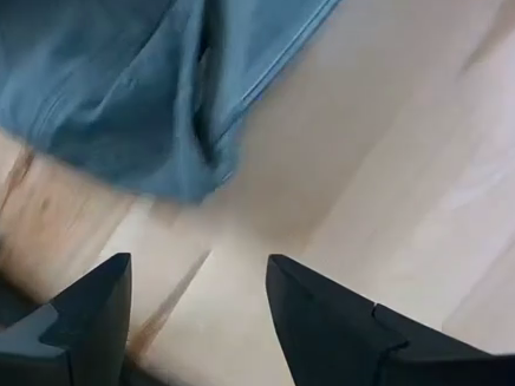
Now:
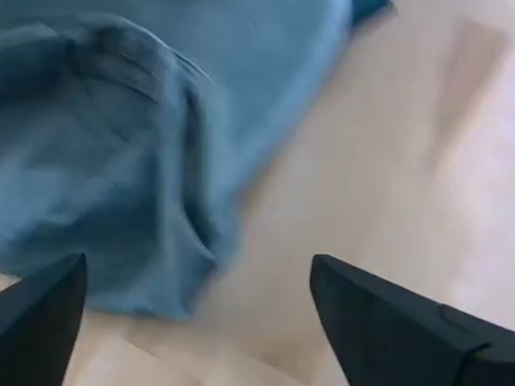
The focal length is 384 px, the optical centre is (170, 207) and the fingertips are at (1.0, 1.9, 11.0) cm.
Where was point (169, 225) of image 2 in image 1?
[180, 140]
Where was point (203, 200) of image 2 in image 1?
[211, 124]
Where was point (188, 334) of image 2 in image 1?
[202, 214]
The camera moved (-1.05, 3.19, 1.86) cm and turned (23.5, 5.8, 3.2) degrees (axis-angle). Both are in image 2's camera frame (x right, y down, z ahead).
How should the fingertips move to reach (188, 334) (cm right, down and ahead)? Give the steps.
Same point in image 1: (202, 214)
Lens distortion: small
Corrected for the turn = (202, 214) rotated by (-23.5, -5.8, -3.2) degrees = (169, 381)
Shift in y = 381 - 334 = 47 px
Pixels from centre = 381 - 207 = 174 px
Depth = (focal length * move down - pixels from centre * move ahead) / shift = (384 * 3.19 - 174 * 1.86) / 47 = (1224.96 - 323.64) / 47 = 901.32 / 47 = 19.2 cm
Right of the camera = (x - centre x) * depth / focal length = (188 - 170) * 19.2 / 384 = 0.9 cm
Down from the camera = (y - centre y) * depth / focal length = (334 - 207) * 19.2 / 384 = 6.4 cm
From the fingertips = (right, down, depth) - fingertips = (0.9, 6.4, 19.2) - (1.0, 1.9, 11.0) = (-0.1, 4.5, 8.2) cm
Between the fingers? no
